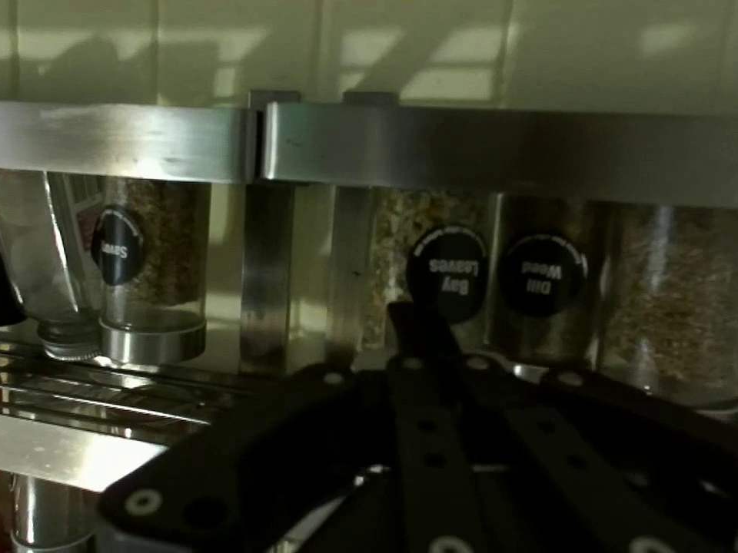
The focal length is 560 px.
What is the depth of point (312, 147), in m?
0.179
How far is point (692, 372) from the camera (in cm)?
17.3
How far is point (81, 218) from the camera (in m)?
0.244
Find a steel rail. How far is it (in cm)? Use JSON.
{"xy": [103, 143], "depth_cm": 19.7}
